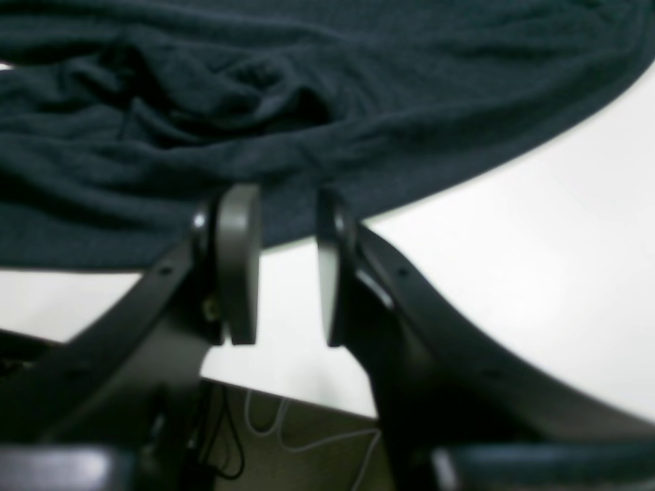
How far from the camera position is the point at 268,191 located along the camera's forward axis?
16.9cm

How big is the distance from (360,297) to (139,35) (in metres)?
0.158

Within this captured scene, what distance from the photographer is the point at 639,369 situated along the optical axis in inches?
6.94

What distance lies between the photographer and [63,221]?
0.507ft

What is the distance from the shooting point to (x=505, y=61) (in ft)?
0.679

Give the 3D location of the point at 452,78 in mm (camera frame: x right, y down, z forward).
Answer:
(62, -85, 197)

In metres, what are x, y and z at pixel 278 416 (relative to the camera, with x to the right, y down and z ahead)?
(-0.115, 0.388, 0.840)

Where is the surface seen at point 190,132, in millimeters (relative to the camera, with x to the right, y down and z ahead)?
(-64, -53, 168)

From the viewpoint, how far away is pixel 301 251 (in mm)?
169

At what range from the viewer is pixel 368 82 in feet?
0.614

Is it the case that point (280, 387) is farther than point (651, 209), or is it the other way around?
point (651, 209)

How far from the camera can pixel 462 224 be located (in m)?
0.186

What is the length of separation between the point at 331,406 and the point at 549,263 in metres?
0.121

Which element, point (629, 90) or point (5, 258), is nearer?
point (5, 258)

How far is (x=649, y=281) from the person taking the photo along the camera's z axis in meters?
0.191

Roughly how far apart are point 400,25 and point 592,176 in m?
0.127

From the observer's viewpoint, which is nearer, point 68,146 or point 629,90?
point 68,146

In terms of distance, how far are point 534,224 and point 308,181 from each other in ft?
0.365

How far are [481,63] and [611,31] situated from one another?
8.8 centimetres

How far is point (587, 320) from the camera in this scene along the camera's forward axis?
0.180m

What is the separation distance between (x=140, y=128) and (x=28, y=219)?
6.5cm
